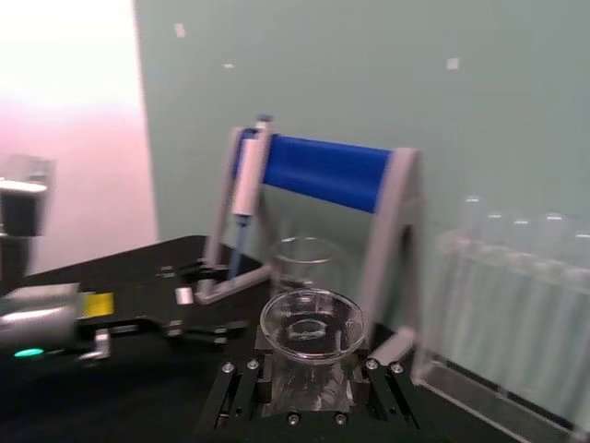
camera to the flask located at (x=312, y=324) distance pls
roughly 164 millimeters
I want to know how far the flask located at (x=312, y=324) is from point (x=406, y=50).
roughly 387 millimeters
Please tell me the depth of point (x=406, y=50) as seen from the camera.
roughly 430 millimeters
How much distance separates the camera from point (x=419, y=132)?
roughly 439 millimeters
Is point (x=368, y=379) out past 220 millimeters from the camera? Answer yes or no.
no
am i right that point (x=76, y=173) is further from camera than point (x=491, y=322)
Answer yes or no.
yes
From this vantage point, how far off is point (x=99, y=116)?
roughly 898 millimeters
